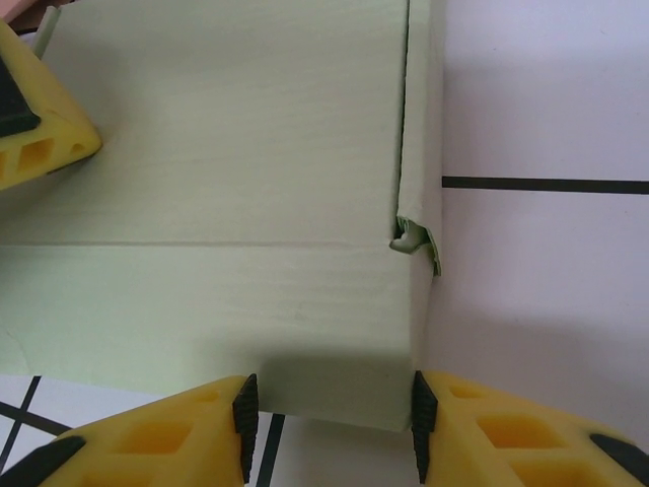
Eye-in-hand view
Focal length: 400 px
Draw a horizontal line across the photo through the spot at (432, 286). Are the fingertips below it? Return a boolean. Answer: True.
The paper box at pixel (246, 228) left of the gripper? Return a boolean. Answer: true
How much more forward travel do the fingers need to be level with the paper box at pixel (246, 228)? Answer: 2.4 centimetres.
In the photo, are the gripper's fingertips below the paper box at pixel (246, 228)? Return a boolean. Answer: True.
